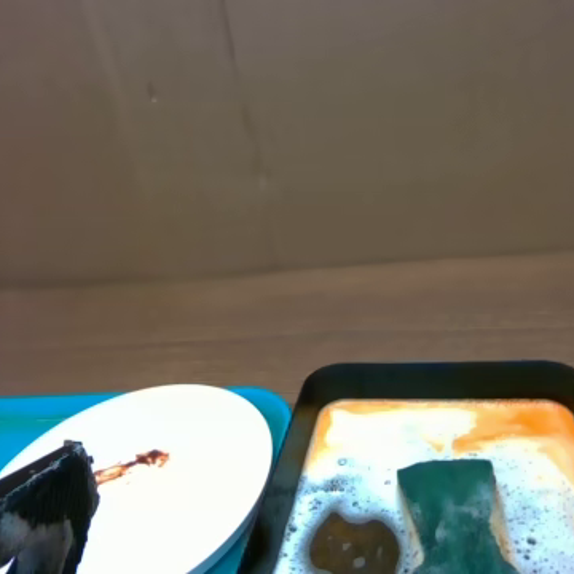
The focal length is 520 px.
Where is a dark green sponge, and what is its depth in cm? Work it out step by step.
Pixel: (447, 487)
Endpoints: (416, 528), (491, 513)
Size in pixels = √((491 - 416)² + (528 - 513)²) = 76 px
Real size ≈ 3.9 cm
Distance = focal length × real size / size in pixels = 520 × 3.9 / 76 = 26.7 cm
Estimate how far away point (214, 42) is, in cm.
54.0
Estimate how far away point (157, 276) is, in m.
0.69
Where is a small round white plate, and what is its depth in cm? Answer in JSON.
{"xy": [177, 504], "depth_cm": 32.6}
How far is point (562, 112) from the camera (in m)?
0.54
